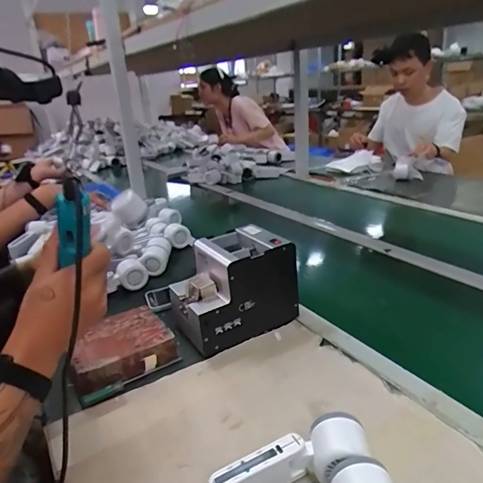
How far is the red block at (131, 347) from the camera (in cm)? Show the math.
Edges: (71, 381), (171, 330)
Actual size parallel to the image plane: about 17.8 cm
Apparent size = sqrt((171 - 71)^2 + (381 - 330)^2) = 112 px
Focal length: about 420 px
Depth = focal length * actual size / apparent size = 420 * 17.8 / 112 = 66.8 cm
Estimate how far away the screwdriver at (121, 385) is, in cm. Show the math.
Edges: (81, 404), (180, 356)
Actual size parallel to the image plane: about 16.2 cm
Apparent size = sqrt((180 - 81)^2 + (404 - 356)^2) = 110 px
Depth = focal length * actual size / apparent size = 420 * 16.2 / 110 = 61.9 cm
